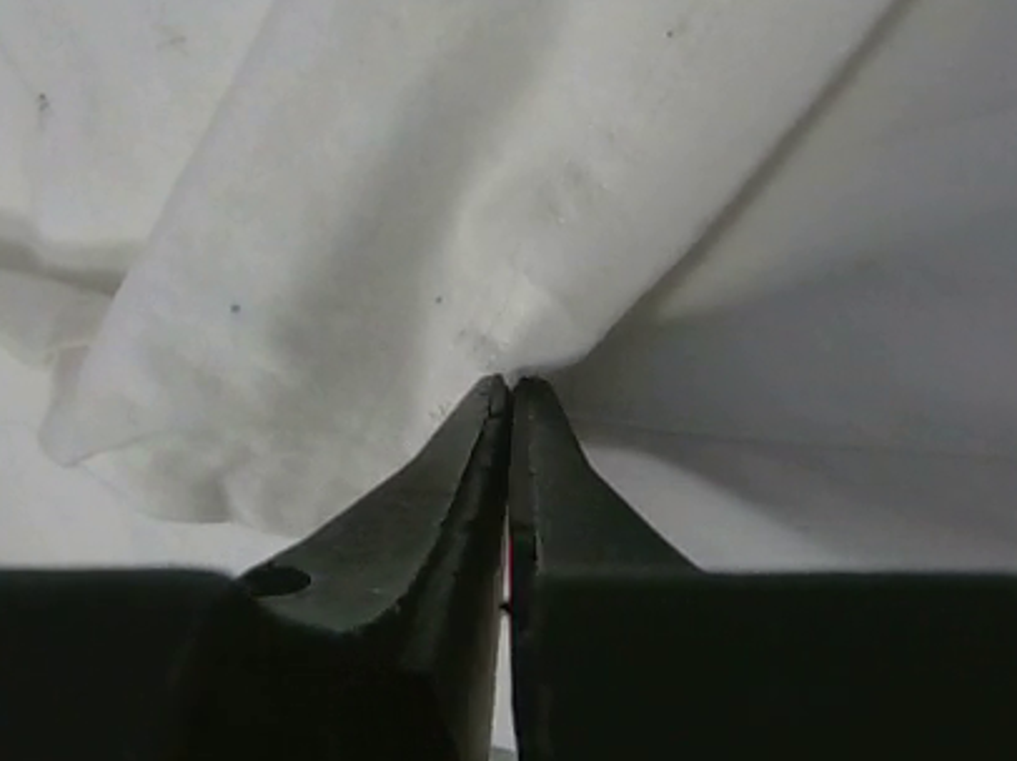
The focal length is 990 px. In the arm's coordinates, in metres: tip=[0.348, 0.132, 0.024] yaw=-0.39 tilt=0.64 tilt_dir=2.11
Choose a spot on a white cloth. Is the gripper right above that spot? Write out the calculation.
White cloth: pixel (855, 36)
Going straight down, the gripper lands at: (552, 365)
Error right in the picture ≈ 0.040 m
Error up in the picture ≈ 0.060 m
Picture right, in the arm's axes = (cos(yaw), sin(yaw)) = (cos(-0.39), sin(-0.39)) = (0.925, -0.380)
Picture up, in the arm's axes = (-sin(yaw), cos(yaw)) = (0.380, 0.925)
Move = error right * picture right + error up * picture up = 0.040 * (0.925, -0.380) + 0.060 * (0.380, 0.925) = (0.060, 0.040) m
New position = tip + move = (0.348, 0.132) + (0.060, 0.040) = (0.408, 0.172) m
Distance to move = sqrt(0.060^2 + 0.040^2) = 0.072 m
Lined up (within 0.02 m)? 0.072 >= 0.02, so no
